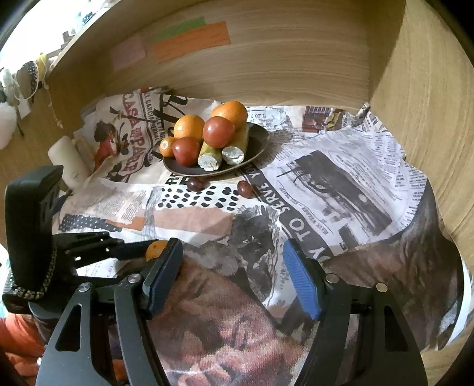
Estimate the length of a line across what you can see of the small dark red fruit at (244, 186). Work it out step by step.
Physical size ~ 2.4 cm
Opposite edges: (242, 180), (248, 198)
Size in the image = sqrt((248 - 242)**2 + (198 - 180)**2) = 19 px
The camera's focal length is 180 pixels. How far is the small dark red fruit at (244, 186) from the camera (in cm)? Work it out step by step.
Depth = focal length * physical size / size in the image = 180 * 2.4 / 19 = 22.7 cm
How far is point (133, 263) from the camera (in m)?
0.177
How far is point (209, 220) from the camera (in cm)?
21.2
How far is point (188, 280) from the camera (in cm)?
15.6
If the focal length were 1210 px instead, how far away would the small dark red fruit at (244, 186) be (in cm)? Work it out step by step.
Depth = focal length * physical size / size in the image = 1210 * 2.4 / 19 = 152.8 cm
